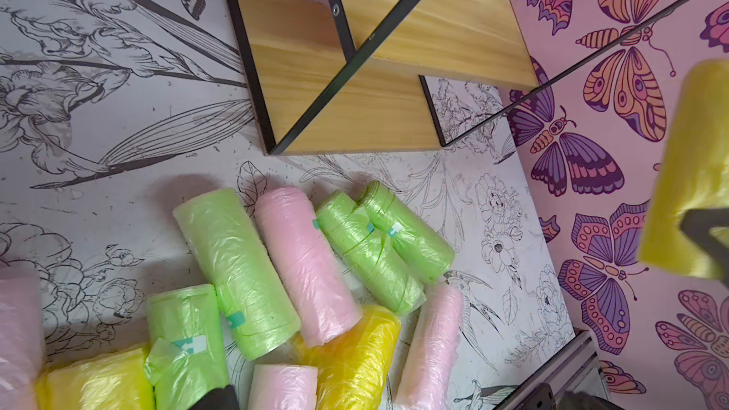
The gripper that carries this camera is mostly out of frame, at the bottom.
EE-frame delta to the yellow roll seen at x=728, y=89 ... 0.224 metres right; 0.056 metres up; 0.182 metres forward
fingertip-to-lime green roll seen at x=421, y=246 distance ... 0.308 metres
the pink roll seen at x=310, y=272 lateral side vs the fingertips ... left
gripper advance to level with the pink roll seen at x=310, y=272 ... 0.191 metres
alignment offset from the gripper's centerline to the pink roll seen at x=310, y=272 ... 0.081 metres left; 0.092 metres down
